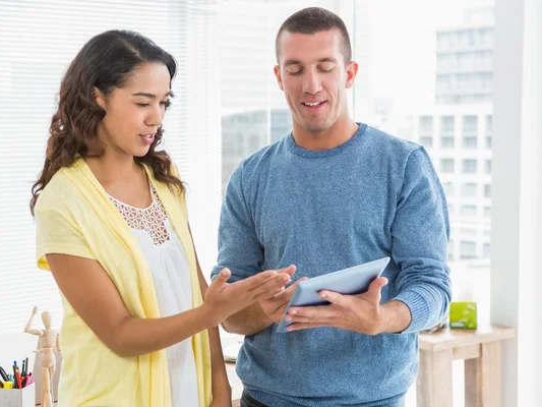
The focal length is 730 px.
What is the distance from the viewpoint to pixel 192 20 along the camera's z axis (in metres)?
3.37

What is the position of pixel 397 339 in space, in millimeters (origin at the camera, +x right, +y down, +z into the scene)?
(283, 305, 1641)

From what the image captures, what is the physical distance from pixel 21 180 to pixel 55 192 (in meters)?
1.66

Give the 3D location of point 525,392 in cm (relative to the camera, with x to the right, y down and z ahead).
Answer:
(89, 66, 258)

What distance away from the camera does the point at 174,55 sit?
334cm

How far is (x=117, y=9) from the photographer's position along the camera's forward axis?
10.4ft

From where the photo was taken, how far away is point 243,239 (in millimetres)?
1771

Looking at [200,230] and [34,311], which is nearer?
[34,311]

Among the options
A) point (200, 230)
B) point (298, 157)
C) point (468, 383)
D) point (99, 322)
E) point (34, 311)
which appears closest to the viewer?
point (99, 322)

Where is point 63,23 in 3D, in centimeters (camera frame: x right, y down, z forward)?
(-87, -75, 305)

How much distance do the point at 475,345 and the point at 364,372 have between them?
3.45 ft

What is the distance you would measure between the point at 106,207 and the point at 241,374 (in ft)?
1.86

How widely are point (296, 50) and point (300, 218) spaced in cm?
39

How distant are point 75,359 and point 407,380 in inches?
29.0

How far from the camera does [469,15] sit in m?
2.84

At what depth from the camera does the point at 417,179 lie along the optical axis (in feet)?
5.36

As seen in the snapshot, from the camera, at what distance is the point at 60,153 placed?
1.52m

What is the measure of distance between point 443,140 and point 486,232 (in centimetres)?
42

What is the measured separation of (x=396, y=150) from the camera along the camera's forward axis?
1.68 meters

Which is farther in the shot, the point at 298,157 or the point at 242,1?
the point at 242,1

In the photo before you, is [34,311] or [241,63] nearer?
[34,311]

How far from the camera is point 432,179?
1690mm

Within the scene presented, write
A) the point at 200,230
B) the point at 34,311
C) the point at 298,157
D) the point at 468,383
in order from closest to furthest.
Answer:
the point at 298,157, the point at 34,311, the point at 468,383, the point at 200,230
